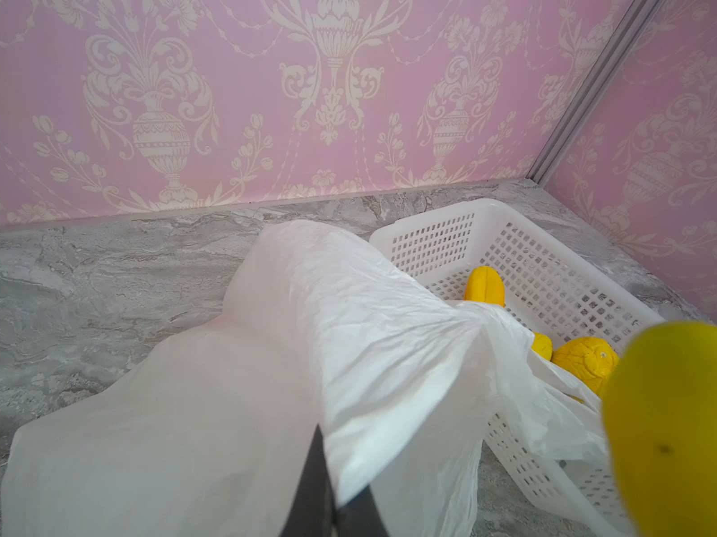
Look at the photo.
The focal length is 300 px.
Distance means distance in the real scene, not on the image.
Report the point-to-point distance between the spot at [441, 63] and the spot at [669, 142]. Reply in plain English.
18.6 inches or so.
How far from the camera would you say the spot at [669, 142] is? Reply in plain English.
About 24.8 inches.
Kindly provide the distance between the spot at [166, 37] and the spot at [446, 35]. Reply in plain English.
Just about 17.3 inches.
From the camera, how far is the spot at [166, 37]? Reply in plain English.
Around 15.0 inches.
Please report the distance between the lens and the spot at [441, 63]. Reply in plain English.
I'd estimate 21.7 inches.
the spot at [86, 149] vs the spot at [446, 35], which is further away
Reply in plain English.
I'd go with the spot at [446, 35].
